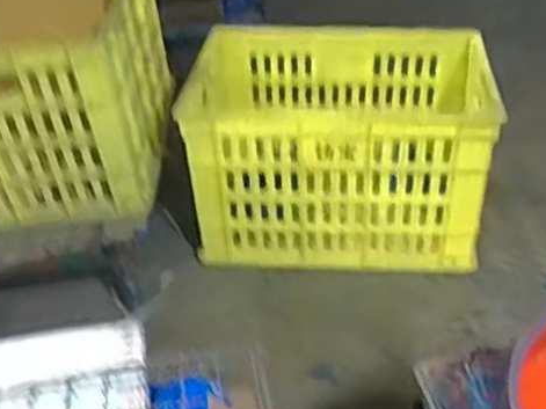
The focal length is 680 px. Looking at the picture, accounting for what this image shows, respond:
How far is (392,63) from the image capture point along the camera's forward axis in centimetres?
134.1

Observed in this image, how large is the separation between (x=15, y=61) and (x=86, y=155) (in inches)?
6.89

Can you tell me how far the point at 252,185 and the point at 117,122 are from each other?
0.254 m

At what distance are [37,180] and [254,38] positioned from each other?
49.1cm

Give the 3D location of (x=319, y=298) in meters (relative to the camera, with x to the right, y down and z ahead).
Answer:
(0.084, 0.170, 1.233)

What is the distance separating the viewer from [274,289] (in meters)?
1.243

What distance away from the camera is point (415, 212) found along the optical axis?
116.5cm

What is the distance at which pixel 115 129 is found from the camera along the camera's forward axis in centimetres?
105.0

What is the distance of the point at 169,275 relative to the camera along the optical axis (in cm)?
121.6

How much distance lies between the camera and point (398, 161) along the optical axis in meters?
1.117

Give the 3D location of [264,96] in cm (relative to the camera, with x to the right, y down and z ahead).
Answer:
(-1.6, -22.3, 142.4)

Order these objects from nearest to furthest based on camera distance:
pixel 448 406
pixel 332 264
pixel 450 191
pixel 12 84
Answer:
1. pixel 448 406
2. pixel 12 84
3. pixel 450 191
4. pixel 332 264

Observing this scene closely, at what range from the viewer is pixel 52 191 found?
3.687ft

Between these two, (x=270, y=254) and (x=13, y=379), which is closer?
(x=13, y=379)

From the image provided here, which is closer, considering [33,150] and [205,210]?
[33,150]

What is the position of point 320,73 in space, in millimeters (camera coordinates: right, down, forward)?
(95, -261, 1368)

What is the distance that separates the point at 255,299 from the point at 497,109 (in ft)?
1.741

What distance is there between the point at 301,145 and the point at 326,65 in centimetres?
30.6

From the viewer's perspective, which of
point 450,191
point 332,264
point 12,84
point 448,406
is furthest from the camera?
point 332,264

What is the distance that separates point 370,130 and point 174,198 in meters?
0.467

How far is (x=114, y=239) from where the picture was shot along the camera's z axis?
1.171 m

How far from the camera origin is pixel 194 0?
1.816 m

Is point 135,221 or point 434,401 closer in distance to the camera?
point 434,401
